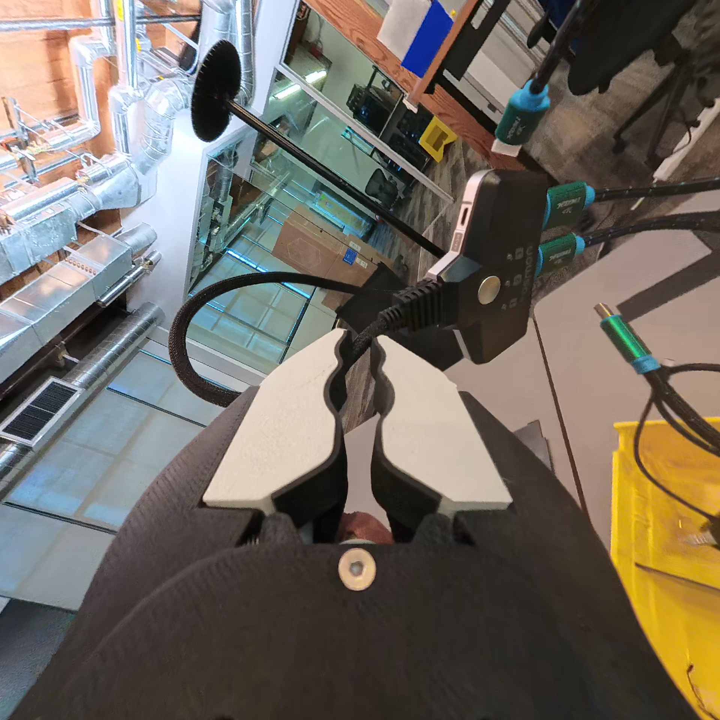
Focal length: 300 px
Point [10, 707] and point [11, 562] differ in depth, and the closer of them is point [10, 707].
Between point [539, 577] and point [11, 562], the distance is 17 ft.
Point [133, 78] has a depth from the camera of 7 ft.
